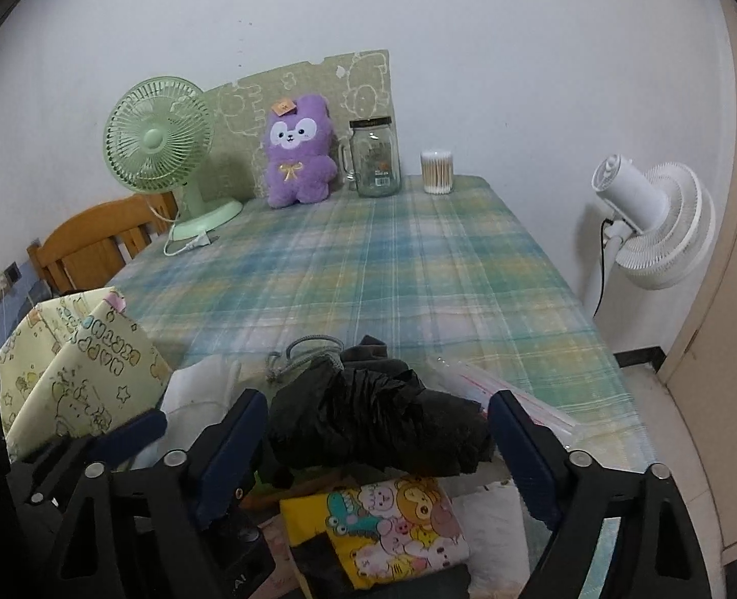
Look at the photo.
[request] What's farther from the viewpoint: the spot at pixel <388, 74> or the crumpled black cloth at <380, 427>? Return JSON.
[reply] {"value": "spot at pixel <388, 74>"}
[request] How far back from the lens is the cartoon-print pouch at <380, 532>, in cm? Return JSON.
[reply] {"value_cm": 10.6}
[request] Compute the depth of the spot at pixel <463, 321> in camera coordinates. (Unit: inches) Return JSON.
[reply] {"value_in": 9.8}
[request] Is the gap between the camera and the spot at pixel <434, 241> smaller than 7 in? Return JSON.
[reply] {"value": false}
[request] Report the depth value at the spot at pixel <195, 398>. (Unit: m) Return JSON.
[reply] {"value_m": 0.160}
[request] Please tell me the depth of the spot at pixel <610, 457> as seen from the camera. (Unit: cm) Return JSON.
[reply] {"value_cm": 12.8}
